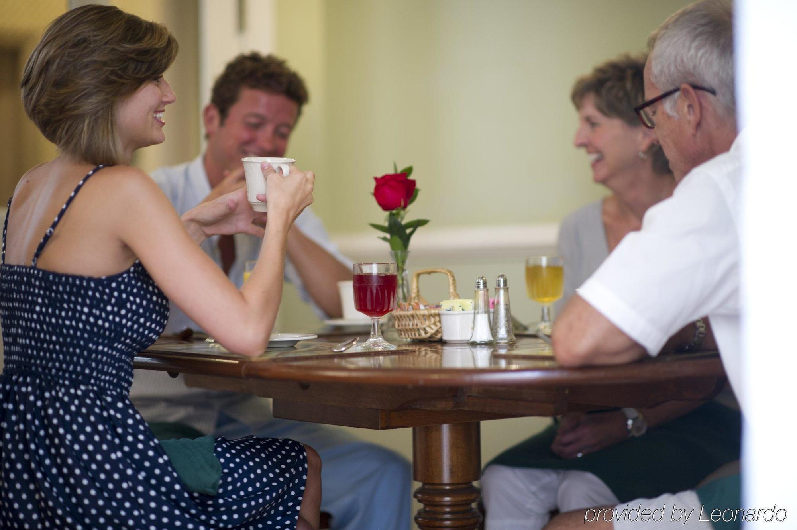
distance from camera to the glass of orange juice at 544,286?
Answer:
Close to 233 cm.
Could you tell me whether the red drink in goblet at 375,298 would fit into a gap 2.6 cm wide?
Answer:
no
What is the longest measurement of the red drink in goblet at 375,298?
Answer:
I'd put the red drink in goblet at 375,298 at 14 cm.
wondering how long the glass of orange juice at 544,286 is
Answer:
About 14 cm.
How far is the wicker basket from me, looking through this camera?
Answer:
209 cm, roughly.
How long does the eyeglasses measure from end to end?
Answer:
Around 13 cm, longest side.
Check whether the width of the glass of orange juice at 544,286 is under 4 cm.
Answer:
no
